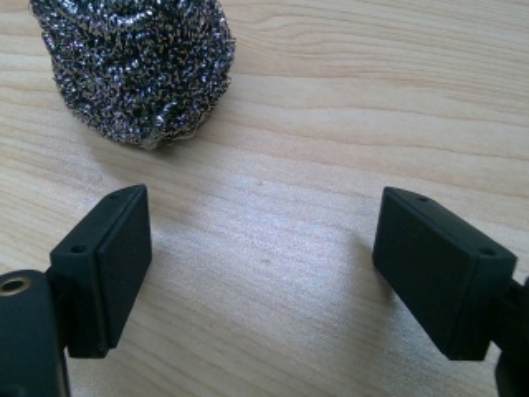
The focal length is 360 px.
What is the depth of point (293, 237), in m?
0.110
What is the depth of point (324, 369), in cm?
9.3
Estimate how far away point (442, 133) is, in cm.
13.0
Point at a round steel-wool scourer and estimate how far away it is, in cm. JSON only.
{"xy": [142, 52], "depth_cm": 9.0}
